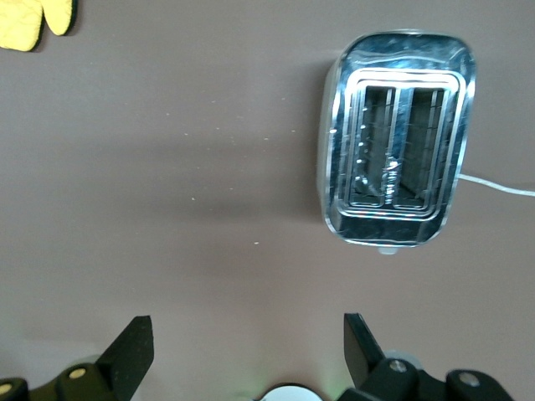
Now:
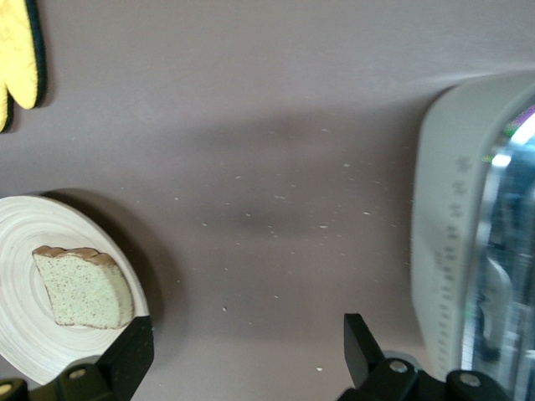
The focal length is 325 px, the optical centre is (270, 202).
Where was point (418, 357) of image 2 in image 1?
[318, 231]
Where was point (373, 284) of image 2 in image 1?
[294, 179]
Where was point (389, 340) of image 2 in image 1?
[302, 219]
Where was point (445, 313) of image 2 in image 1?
[322, 153]
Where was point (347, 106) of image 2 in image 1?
[285, 61]
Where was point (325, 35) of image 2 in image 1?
[276, 16]
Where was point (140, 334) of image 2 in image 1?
on the gripper
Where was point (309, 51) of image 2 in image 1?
[266, 24]
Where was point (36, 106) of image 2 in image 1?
[64, 34]
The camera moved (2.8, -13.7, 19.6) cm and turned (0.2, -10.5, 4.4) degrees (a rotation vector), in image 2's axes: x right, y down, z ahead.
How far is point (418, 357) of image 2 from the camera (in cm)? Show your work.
Match in image 1: (318, 231)
Lens distortion: small
Corrected for the turn = (318, 231) rotated by (-0.2, 10.5, -4.4) degrees = (384, 227)
Shift in y = 227 - 357 = -130 px
Pixels from centre = 227 - 202 = 25 px
Depth = (focal length * move down - pixels from centre * move ahead) / shift = (325 * (-13.7) - 25 * 19.6) / (-130) = (-4452.5 - 490) / (-130) = -4942.5 / (-130) = 38.0 cm
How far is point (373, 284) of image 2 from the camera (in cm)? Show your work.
Match in image 1: (294, 179)
Lens distortion: small
Corrected for the turn = (294, 179) rotated by (-0.2, 10.5, -4.4) degrees = (353, 175)
Shift in y = 175 - 284 = -109 px
Pixels from centre = 175 - 202 = -27 px
Depth = (focal length * move down - pixels from centre * move ahead) / shift = (325 * (-13.7) - (-27) * 19.6) / (-109) = (-4452.5 - (-529.2)) / (-109) = -3923.3 / (-109) = 36.0 cm
